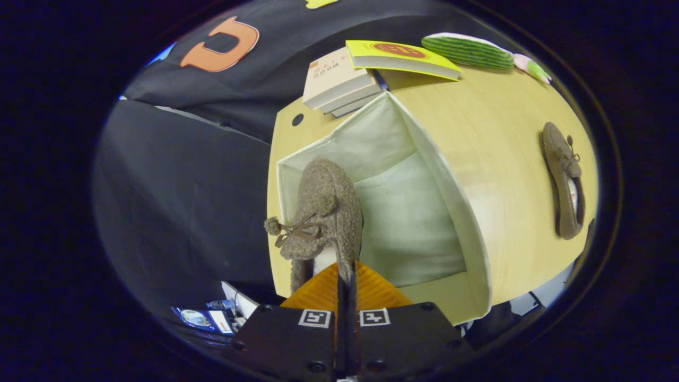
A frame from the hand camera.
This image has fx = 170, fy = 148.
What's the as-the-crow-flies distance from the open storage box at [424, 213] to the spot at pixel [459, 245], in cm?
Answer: About 9.1 centimeters
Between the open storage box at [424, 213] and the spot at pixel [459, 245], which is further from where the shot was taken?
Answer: The open storage box at [424, 213]
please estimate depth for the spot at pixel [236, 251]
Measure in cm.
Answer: About 74.3 centimeters
